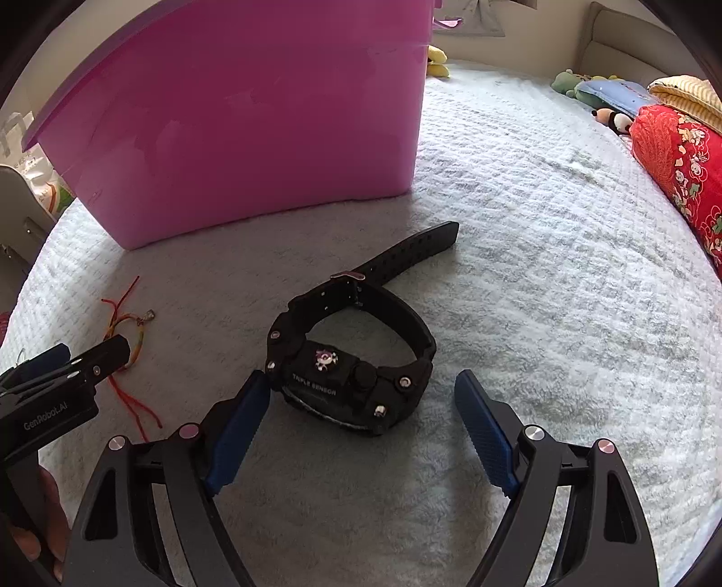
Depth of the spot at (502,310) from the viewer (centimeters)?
~14.0 cm
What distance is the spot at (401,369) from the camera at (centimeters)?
~9.3 cm
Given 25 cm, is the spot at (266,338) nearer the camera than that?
yes
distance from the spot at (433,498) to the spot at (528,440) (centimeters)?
~5.3 cm
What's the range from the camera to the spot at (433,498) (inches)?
~3.7 in
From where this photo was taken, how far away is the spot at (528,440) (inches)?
~2.6 in
